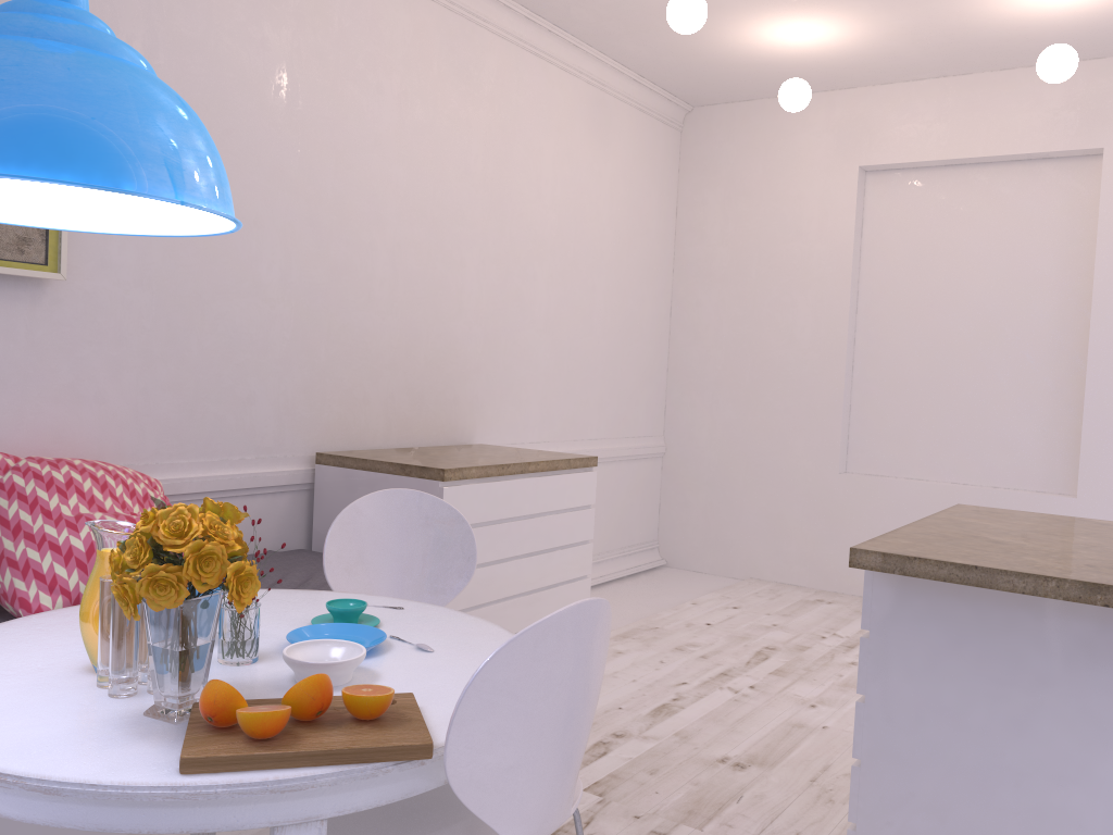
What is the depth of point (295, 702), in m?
1.40
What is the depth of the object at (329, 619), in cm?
209.2
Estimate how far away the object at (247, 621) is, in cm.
181.6
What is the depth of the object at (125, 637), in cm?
163.2
